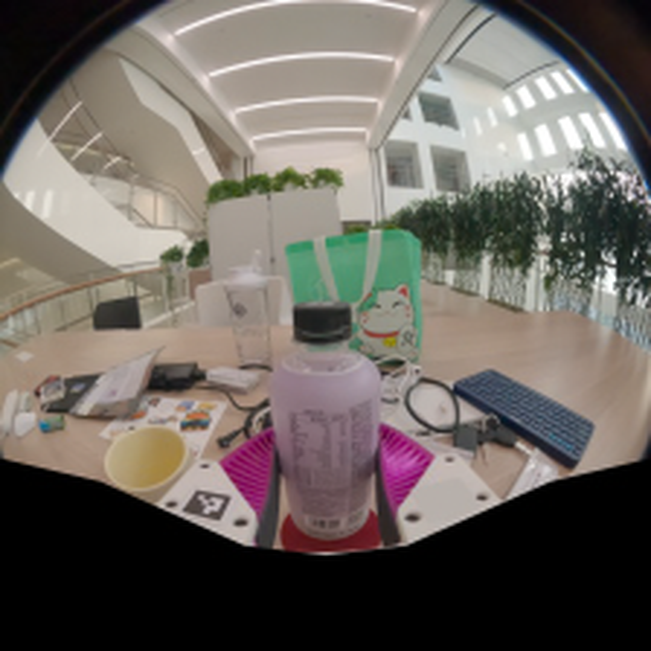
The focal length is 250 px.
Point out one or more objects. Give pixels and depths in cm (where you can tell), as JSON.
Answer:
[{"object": "green paper bag", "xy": [361, 292], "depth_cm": 44.3}, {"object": "clear cup", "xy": [251, 315]}, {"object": "dark keyboard", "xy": [524, 414], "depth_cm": 25.8}, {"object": "crumpled clear plastic bag", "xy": [117, 382]}, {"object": "dark cable", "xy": [443, 408]}, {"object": "white cap", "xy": [248, 277], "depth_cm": 47.2}]

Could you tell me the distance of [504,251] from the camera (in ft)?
7.709

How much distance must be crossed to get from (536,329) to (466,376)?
48.5 cm

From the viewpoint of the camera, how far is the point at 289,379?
9.7 cm

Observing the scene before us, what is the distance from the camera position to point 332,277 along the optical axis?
451 millimetres

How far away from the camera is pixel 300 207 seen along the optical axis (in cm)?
250.4

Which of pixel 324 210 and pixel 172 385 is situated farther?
pixel 324 210

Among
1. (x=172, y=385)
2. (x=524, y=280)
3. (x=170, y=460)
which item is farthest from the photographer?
(x=524, y=280)

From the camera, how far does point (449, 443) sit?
10.19 inches

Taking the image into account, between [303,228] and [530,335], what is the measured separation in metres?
2.408

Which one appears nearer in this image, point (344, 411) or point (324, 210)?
point (344, 411)

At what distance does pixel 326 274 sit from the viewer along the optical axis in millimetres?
451

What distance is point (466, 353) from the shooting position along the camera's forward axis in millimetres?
517

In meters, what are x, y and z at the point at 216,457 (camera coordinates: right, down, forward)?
(-0.134, 0.161, 0.254)

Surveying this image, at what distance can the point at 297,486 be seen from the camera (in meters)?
0.106

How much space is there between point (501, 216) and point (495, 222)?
0.503 ft

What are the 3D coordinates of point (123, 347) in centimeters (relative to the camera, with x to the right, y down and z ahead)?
(-71.6, 8.2, 67.1)

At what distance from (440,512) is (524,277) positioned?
10.344 feet
